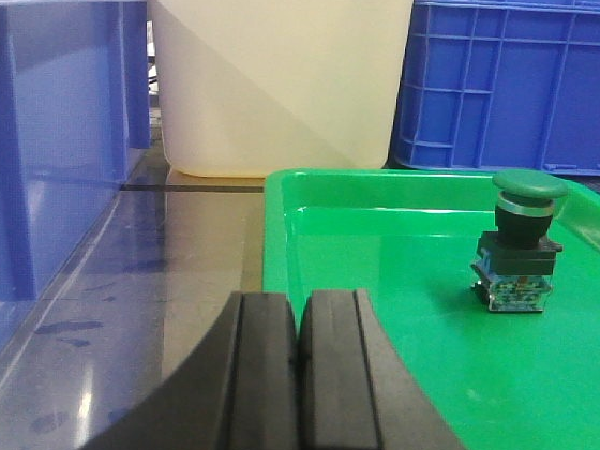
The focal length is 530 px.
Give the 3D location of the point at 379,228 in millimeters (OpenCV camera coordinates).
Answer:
(59, 3, 395)

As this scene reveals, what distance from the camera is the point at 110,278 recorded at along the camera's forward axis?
0.316m

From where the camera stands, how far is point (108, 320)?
10.92 inches

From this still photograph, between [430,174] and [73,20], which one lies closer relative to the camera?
[73,20]

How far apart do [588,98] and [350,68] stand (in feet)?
0.787

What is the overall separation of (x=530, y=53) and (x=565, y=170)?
4.96 inches

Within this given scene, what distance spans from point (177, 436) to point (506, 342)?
0.238m

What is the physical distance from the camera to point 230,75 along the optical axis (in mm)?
440

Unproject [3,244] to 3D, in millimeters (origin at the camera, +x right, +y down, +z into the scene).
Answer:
(-134, 9, 242)

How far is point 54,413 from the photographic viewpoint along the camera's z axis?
21.9 cm

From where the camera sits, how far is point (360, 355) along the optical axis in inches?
3.51

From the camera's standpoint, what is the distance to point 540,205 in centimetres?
27.1

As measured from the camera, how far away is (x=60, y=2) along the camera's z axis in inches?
10.21

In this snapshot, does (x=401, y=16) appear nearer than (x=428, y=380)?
No

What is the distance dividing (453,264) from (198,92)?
250mm

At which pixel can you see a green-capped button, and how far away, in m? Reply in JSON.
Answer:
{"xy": [515, 240], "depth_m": 0.284}

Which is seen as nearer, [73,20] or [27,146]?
[27,146]

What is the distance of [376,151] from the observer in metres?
0.495
